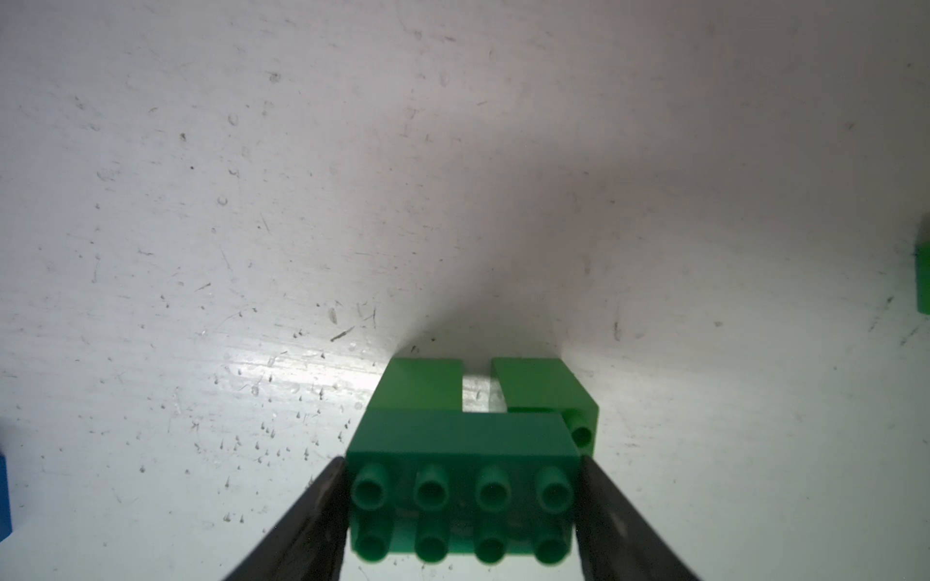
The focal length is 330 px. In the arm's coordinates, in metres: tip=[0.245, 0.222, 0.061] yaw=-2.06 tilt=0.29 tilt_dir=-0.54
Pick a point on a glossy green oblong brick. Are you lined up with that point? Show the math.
Glossy green oblong brick: pixel (463, 437)
Spot straight below the gripper: (464, 473)
Offset right in the picture ≈ -0.001 m
Offset up in the picture ≈ 0.014 m
Picture right, in the arm's axes = (cos(yaw), sin(yaw)) = (cos(-2.06), sin(-2.06)) = (-0.470, -0.883)
Picture up, in the arm's axes = (-sin(yaw), cos(yaw)) = (0.883, -0.470)
Move = offset right × picture right + offset up × picture up = -0.001 × (-0.470, -0.883) + 0.014 × (0.883, -0.470) = (0.013, -0.006) m
Goal = tip + move = (0.245, 0.222) + (0.013, -0.006) = (0.258, 0.216) m
Length of the move = √(0.013² + (-0.006)²) = 0.014 m
Lined up (within 0.02 m)? 0.014 < 0.02, so yes
